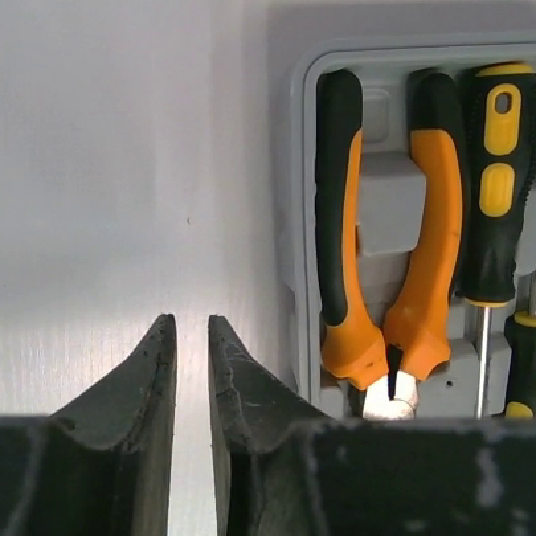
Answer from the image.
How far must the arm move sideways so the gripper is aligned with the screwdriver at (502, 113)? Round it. 0.10 m right or so.
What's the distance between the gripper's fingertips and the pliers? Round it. Something like 0.08 m.
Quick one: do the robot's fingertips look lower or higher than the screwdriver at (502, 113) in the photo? In the photo, the robot's fingertips appear lower than the screwdriver at (502, 113).
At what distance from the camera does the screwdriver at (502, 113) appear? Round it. It's roughly 0.17 m from the lens.
